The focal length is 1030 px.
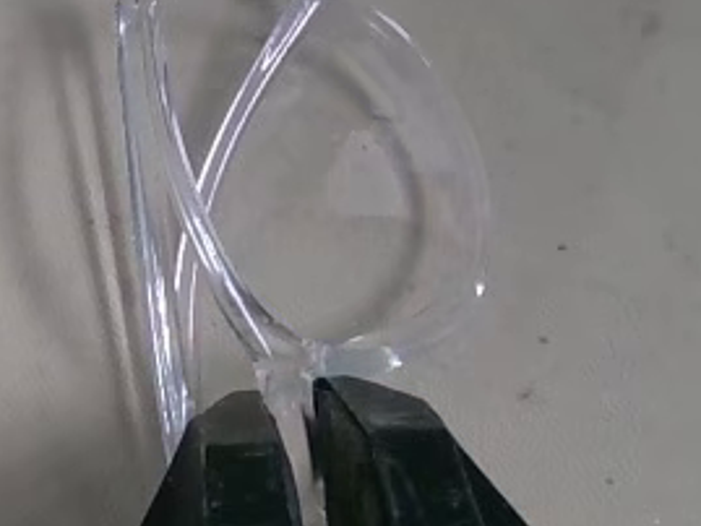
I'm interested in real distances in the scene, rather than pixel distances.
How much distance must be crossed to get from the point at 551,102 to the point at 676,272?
28mm

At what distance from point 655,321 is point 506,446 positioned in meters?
0.027

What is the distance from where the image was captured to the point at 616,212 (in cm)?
14.5

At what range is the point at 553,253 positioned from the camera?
0.141 metres

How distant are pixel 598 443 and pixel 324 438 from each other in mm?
55

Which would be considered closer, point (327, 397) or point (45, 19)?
point (327, 397)

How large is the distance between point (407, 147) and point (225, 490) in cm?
7.4

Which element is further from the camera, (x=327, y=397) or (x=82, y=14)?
(x=82, y=14)

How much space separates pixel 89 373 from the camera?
11.7 centimetres

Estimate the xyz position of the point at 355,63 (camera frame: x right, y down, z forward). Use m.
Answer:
(0.000, -0.027, 0.143)

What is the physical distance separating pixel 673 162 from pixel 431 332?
0.146 feet

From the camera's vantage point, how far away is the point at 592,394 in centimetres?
13.5

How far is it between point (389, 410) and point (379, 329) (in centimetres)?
4.2

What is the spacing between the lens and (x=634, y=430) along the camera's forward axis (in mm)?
135

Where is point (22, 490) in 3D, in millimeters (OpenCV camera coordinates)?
(-37, 26, 110)

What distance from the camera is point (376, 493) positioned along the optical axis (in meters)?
0.076

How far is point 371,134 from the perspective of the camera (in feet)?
0.458

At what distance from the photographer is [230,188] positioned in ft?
0.424

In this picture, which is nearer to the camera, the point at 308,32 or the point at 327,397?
the point at 327,397

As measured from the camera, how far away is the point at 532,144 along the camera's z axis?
0.146 m

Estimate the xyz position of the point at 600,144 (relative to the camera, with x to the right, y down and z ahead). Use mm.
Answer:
(34, -16, 149)
